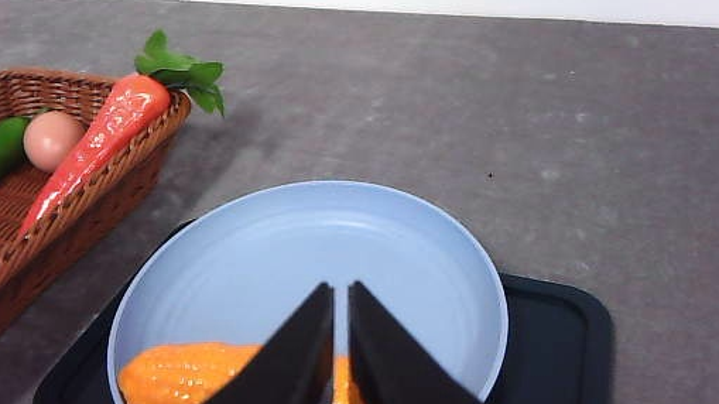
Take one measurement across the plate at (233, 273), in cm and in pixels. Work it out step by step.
Physical size ≈ 19.7 cm
Opposite edges: (110, 330), (498, 275)
Apparent size = √((498 - 110)² + (330 - 275)²) = 392 px
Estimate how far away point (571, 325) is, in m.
0.33
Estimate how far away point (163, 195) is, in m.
0.46
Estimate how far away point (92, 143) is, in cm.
41.5
